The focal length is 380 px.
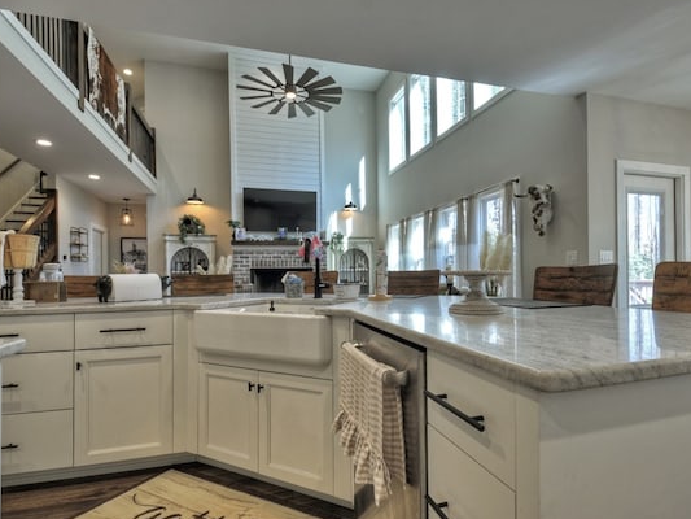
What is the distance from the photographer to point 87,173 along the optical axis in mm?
5559

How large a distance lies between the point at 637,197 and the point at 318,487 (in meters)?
3.78

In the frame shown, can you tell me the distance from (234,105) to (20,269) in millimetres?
5906

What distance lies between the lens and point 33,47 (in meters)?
2.80

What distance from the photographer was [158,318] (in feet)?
7.10

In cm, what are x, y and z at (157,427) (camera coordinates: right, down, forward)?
(-104, 93, 215)

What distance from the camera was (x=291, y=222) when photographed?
24.0ft

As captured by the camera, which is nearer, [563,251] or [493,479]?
[493,479]

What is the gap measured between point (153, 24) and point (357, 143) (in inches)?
246

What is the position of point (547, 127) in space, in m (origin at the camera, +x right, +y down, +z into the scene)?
(1.98, -1.28, 3.71)

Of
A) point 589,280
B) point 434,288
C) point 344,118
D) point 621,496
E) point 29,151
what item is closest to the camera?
point 621,496

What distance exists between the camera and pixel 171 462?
7.25 ft

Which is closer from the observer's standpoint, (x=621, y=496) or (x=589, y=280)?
(x=621, y=496)

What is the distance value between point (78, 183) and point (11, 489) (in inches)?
217

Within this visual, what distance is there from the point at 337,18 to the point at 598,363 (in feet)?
8.23

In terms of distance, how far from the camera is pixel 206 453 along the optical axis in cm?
212

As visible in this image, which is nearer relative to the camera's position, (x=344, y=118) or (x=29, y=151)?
(x=29, y=151)

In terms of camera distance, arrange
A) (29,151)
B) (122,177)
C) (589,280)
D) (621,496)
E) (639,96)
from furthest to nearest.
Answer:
(122,177) > (29,151) > (639,96) > (589,280) > (621,496)

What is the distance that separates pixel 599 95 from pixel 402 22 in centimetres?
209

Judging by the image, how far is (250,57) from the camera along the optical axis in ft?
24.3

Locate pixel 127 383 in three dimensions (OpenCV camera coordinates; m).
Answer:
(-1.18, 0.67, 2.10)

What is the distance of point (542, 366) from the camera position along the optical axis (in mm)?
575

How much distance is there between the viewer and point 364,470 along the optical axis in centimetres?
109
